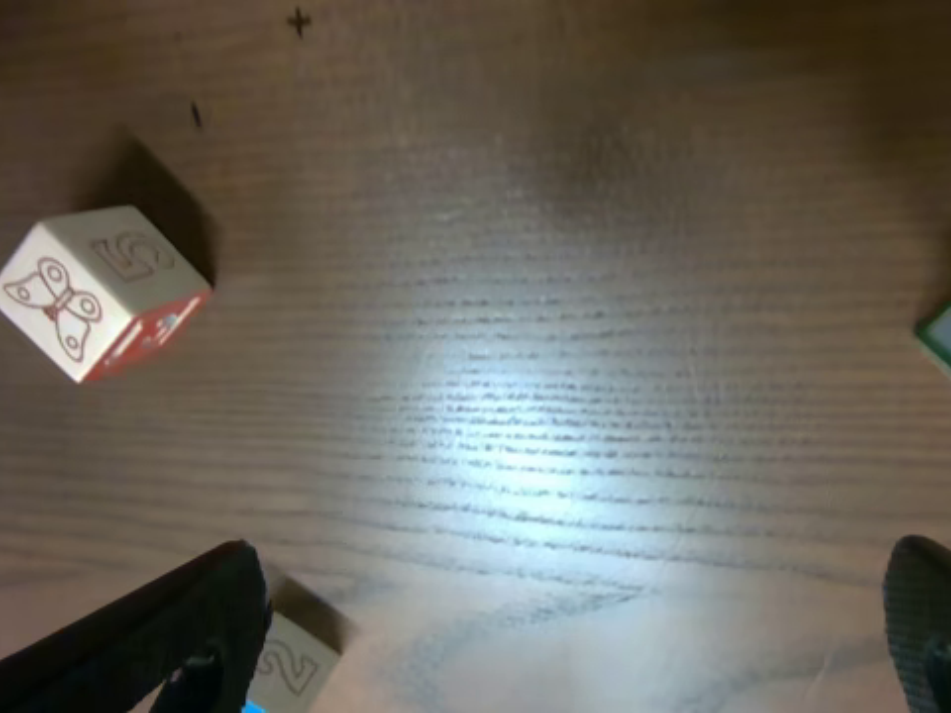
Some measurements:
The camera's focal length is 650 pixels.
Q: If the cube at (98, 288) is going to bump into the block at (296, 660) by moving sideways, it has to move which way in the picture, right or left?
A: right
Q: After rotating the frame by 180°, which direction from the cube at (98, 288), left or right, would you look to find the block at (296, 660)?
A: left
